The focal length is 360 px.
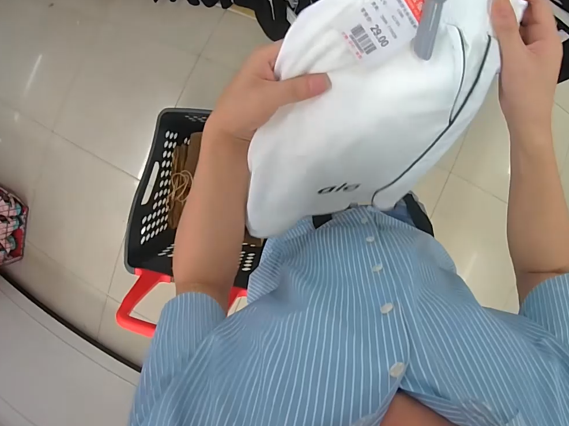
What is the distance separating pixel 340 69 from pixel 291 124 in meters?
0.07

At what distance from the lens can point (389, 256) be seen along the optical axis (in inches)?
15.09

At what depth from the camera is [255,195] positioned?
36.6cm

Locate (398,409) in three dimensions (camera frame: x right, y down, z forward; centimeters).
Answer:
(6.6, 12.1, 18.4)

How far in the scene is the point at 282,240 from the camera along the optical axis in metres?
0.56

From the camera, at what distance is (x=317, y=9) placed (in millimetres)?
238

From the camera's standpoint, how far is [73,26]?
132.7 centimetres

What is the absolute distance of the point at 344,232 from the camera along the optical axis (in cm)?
49.1

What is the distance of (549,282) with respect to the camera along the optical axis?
0.31 meters

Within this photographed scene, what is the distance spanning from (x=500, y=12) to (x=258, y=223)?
32.5 centimetres

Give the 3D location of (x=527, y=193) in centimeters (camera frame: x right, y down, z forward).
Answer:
(24.2, -1.6, 29.5)

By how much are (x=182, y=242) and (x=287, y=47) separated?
0.767ft

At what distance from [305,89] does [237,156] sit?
0.325 feet

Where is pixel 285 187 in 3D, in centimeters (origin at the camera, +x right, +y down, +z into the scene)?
(0.1, -2.5, 35.4)

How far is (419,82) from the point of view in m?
0.25

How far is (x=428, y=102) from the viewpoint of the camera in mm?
263
